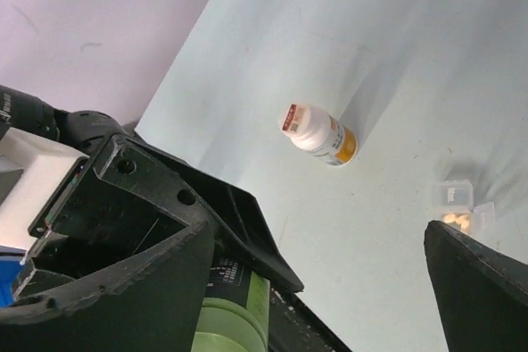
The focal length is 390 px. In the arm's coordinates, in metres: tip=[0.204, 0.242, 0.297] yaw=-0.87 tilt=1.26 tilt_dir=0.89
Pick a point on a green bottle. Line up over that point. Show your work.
Green bottle: pixel (228, 339)
Spot straight below the gripper: (466, 279)
Gap right in the image ≈ -0.030 m
Gap up in the image ≈ -0.040 m
Image right, in the arm's axes = (cos(yaw), sin(yaw)) = (cos(-0.87), sin(-0.87)) = (0.645, -0.764)
Image up, in the arm's axes = (-sin(yaw), cos(yaw)) = (0.764, 0.645)
Move = gap right * image right + gap up * image up = -0.030 * (0.645, -0.764) + (-0.040) * (0.764, 0.645) = (-0.050, -0.003) m
Goal = tip + move = (0.204, 0.242) + (-0.050, -0.003) = (0.154, 0.239) m
Length of the move = sqrt((-0.050)^2 + (-0.003)^2) = 0.050 m
Lined up already (within 0.02 m)? 0.050 >= 0.02, so no
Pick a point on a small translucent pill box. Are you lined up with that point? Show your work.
Small translucent pill box: pixel (460, 206)
Spot straight below the gripper: (466, 279)
Gap right in the image ≈ 0.006 m
Gap up in the image ≈ 0.069 m
Image right, in the arm's axes = (cos(yaw), sin(yaw)) = (cos(-0.87), sin(-0.87)) = (0.645, -0.764)
Image up, in the arm's axes = (-sin(yaw), cos(yaw)) = (0.764, 0.645)
Move = gap right * image right + gap up * image up = 0.006 * (0.645, -0.764) + 0.069 * (0.764, 0.645) = (0.057, 0.040) m
Goal = tip + move = (0.204, 0.242) + (0.057, 0.040) = (0.261, 0.282) m
Length of the move = sqrt(0.057^2 + 0.040^2) = 0.070 m
Lined up (within 0.02 m)? 0.070 >= 0.02, so no
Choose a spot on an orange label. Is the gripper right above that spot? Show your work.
Orange label: pixel (346, 146)
Spot straight below the gripper: (466, 279)
Gap right in the image ≈ -0.111 m
Gap up in the image ≈ 0.155 m
Image right, in the arm's axes = (cos(yaw), sin(yaw)) = (cos(-0.87), sin(-0.87)) = (0.645, -0.764)
Image up, in the arm's axes = (-sin(yaw), cos(yaw)) = (0.764, 0.645)
Move = gap right * image right + gap up * image up = -0.111 * (0.645, -0.764) + 0.155 * (0.764, 0.645) = (0.047, 0.185) m
Goal = tip + move = (0.204, 0.242) + (0.047, 0.185) = (0.251, 0.427) m
Length of the move = sqrt(0.047^2 + 0.185^2) = 0.191 m
Lined up (within 0.02 m)? 0.191 >= 0.02, so no
